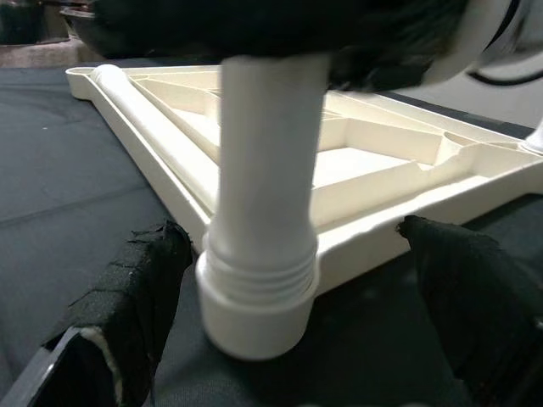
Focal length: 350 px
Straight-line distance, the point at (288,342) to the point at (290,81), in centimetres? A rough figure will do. About 11 cm
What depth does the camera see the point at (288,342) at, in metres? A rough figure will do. About 0.15 m
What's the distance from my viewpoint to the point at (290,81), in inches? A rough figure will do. About 4 in
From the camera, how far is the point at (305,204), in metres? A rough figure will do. About 0.12 m
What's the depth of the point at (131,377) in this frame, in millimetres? About 66 mm
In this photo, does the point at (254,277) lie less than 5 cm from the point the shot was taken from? No
